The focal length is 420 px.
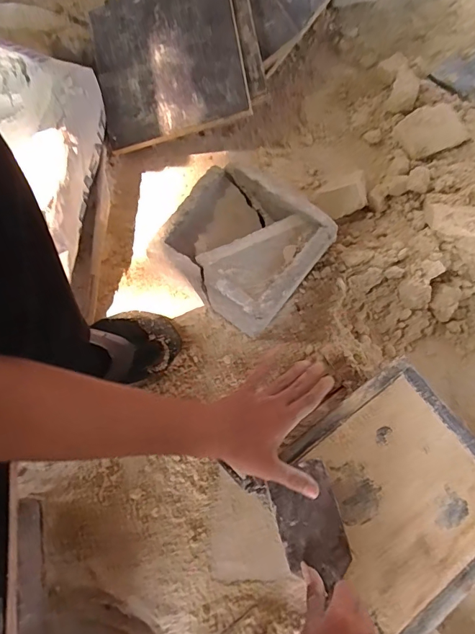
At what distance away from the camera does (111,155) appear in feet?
2.376

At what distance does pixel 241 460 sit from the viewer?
0.429 meters

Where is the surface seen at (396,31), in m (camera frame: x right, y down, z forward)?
(0.310, -0.558, 0.815)

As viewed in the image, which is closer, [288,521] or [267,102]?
[288,521]

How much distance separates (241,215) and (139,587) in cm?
55.9

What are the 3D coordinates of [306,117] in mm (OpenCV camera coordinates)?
(128, -366, 766)

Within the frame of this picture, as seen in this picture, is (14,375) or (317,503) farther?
(317,503)

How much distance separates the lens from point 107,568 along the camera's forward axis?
1.861ft

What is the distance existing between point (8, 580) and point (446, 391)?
2.007 feet

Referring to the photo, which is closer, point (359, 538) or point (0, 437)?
point (0, 437)

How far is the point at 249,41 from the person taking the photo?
68.7 cm

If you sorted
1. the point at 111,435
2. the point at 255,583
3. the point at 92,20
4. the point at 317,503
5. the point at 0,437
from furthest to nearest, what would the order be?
the point at 92,20, the point at 255,583, the point at 317,503, the point at 111,435, the point at 0,437

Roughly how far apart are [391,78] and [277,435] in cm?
66.7

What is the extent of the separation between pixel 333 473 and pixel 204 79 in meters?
0.621

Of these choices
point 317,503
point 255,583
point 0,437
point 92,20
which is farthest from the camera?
point 92,20

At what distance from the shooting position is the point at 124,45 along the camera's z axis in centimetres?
69.8

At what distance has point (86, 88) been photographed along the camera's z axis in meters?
0.655

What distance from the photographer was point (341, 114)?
766 mm

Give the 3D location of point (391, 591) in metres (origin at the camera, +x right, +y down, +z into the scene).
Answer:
(0.168, 0.299, 0.454)

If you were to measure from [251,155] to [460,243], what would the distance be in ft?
1.233

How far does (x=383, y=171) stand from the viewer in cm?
73.7

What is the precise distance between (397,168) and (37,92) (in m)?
0.592

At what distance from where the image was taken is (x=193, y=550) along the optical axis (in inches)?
22.79
